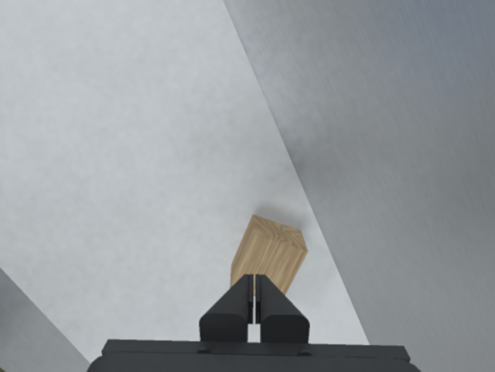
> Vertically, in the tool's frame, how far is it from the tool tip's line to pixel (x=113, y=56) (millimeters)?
You need 106 millimetres up.
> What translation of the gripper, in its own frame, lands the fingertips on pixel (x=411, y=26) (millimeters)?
89 millimetres to the right, 122 millimetres up and 76 millimetres forward to reach pixel (x=411, y=26).
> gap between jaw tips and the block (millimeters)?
49 millimetres from the fingertips.
